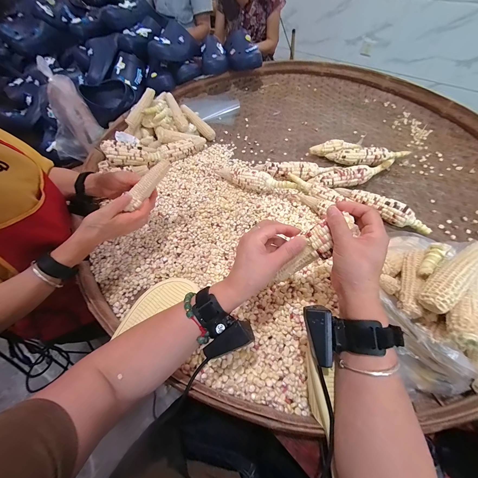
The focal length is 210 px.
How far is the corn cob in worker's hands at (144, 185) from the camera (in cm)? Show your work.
Edges: (169, 161), (124, 210)
True size ≈ 13.3 cm
Apparent size = sqrt((169 - 124)^2 + (210 - 161)^2) = 67 px
Depth = focal length * true size / apparent size = 210 * 13.3 / 67 = 41.7 cm
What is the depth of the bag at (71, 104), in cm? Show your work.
Edges: (36, 57), (95, 146)
True size ≈ 33.4 cm
Apparent size = sqrt((95 - 36)^2 + (146 - 57)^2) = 107 px
Depth = focal length * true size / apparent size = 210 * 33.4 / 107 = 65.6 cm
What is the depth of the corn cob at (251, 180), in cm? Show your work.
Edges: (219, 169), (294, 189)
True size ≈ 21.1 cm
Apparent size = sqrt((294 - 219)^2 + (189 - 169)^2) = 78 px
Depth = focal length * true size / apparent size = 210 * 21.1 / 78 = 56.8 cm
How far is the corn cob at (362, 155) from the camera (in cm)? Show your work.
Edges: (325, 156), (406, 156)
True size ≈ 24.0 cm
Apparent size = 406 - 325 = 81 px
Depth = focal length * true size / apparent size = 210 * 24.0 / 81 = 62.2 cm
